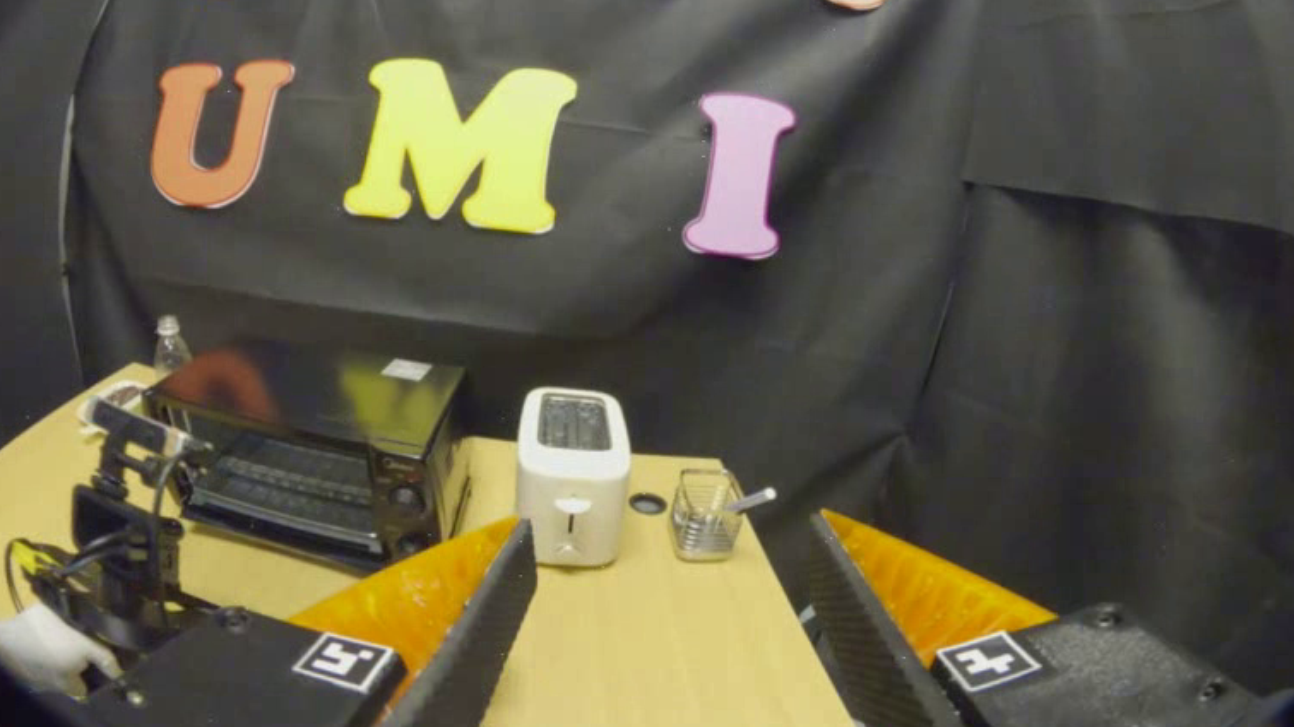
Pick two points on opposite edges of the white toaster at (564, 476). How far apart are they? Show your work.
Actual size ~ 10.9 cm
Edges: (517, 476), (629, 476)
Apparent size = 629 - 517 = 112 px
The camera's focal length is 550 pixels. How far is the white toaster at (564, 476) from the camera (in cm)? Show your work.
Distance = focal length * actual size / apparent size = 550 * 10.9 / 112 = 53.5 cm
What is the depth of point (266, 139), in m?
0.727
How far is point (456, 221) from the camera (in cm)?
80.2
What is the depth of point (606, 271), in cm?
84.0
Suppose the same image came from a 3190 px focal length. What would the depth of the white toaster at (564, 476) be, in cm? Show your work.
Distance = focal length * actual size / apparent size = 3190 * 10.9 / 112 = 310.5 cm
